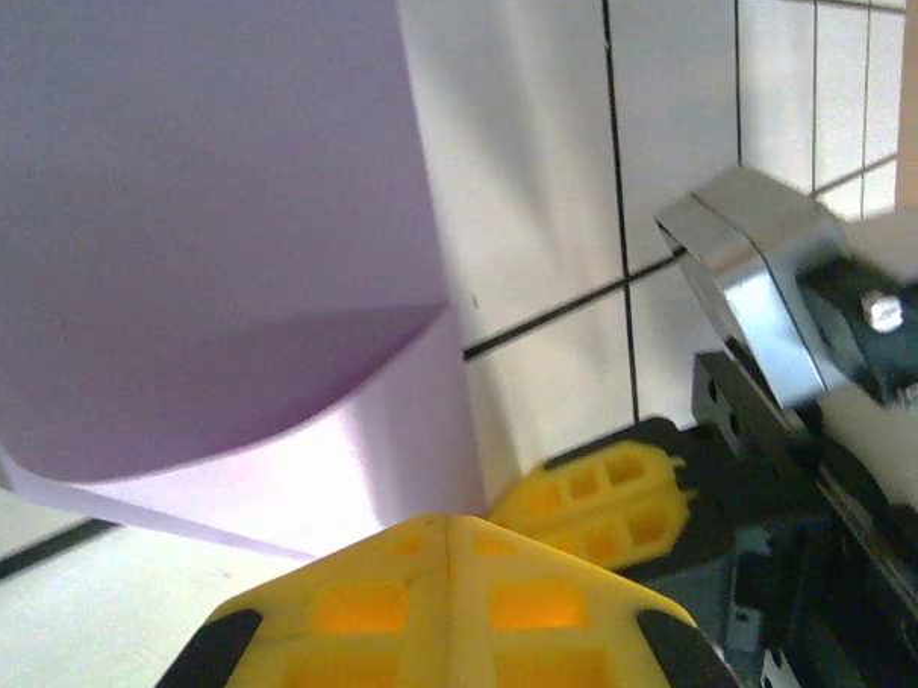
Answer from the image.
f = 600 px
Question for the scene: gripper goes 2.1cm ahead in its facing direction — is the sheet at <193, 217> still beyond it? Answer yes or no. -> Yes
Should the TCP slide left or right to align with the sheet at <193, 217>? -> Left
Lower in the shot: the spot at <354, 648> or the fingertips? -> The spot at <354, 648>
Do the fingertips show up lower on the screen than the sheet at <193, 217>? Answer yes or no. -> Yes
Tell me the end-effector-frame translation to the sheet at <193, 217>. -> Left: 4.5cm / up: 4.2cm / forward: 3.8cm
